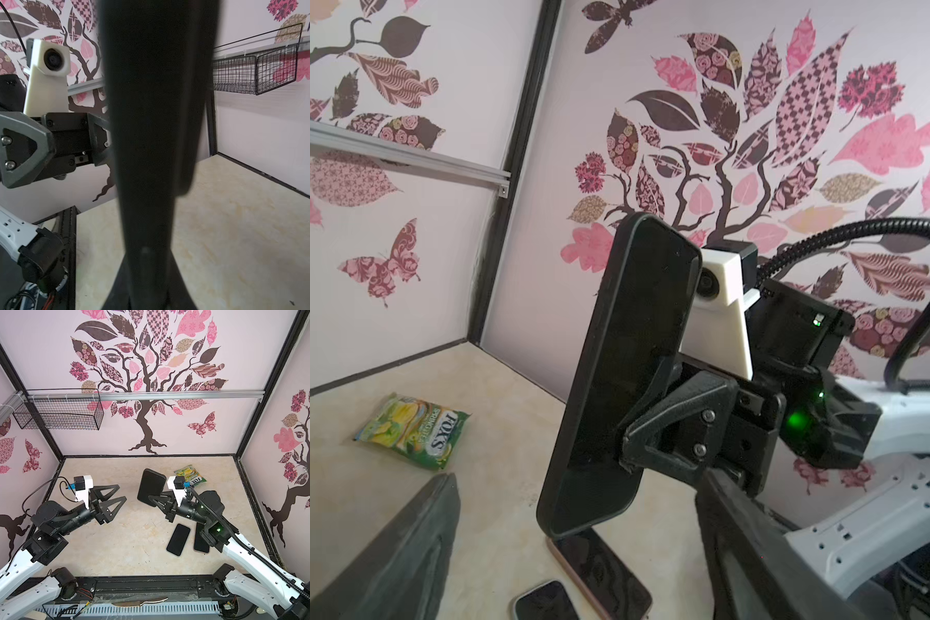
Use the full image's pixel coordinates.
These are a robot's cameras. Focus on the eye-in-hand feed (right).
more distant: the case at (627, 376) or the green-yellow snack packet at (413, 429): The green-yellow snack packet
